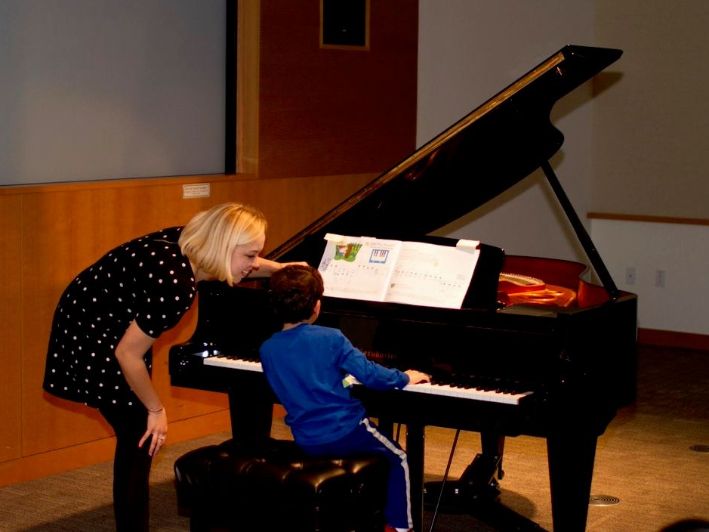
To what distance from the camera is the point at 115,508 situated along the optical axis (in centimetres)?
338

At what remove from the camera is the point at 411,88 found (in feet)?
20.4

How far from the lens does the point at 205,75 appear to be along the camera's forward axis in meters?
5.29

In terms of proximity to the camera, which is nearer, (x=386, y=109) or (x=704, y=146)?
(x=386, y=109)

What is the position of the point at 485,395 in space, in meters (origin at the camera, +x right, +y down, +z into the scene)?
(0.37, 0.36, 3.24)

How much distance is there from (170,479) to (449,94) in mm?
2957

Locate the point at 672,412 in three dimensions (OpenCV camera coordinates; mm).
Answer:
(1598, 738, 5852)

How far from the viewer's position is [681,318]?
24.9 feet

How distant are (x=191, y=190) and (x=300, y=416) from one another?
2.18 metres

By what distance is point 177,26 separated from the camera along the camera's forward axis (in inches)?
201

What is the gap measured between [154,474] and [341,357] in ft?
6.01

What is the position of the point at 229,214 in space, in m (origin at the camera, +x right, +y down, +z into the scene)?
(-0.34, -0.14, 3.14)

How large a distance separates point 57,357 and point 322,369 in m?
0.79

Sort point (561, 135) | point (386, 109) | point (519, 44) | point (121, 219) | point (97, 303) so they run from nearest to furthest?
1. point (97, 303)
2. point (561, 135)
3. point (121, 219)
4. point (386, 109)
5. point (519, 44)

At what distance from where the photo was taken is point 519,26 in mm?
7163

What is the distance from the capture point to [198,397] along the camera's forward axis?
5.36m

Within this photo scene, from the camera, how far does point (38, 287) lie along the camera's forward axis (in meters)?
4.61

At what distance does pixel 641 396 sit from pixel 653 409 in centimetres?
31

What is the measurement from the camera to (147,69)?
501 cm

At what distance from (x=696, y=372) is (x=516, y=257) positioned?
2.88m

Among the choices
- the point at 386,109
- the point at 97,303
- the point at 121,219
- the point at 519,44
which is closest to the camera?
the point at 97,303

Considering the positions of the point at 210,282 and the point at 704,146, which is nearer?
the point at 210,282
